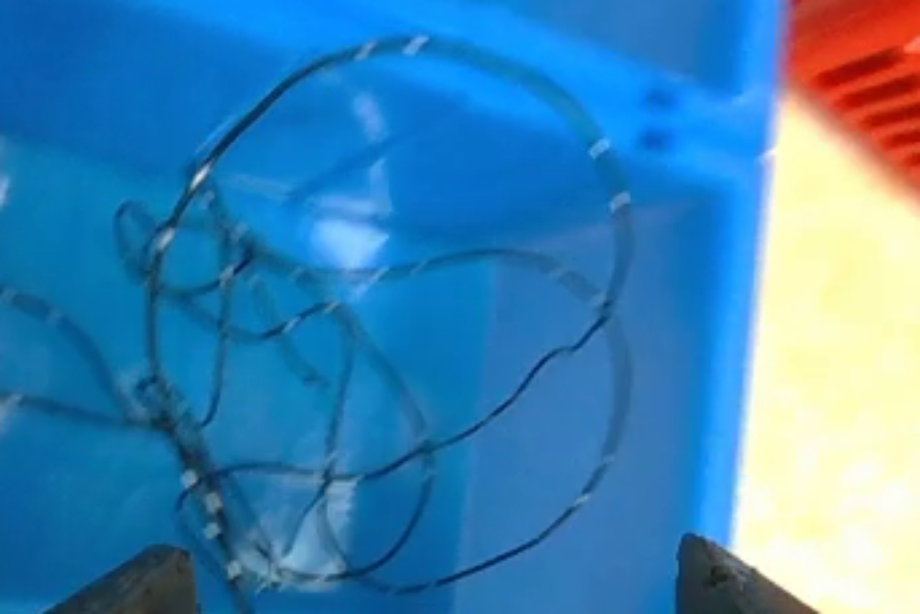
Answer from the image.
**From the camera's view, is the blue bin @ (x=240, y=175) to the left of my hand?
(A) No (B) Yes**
B

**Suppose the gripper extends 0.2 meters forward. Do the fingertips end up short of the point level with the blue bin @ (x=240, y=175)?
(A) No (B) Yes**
A

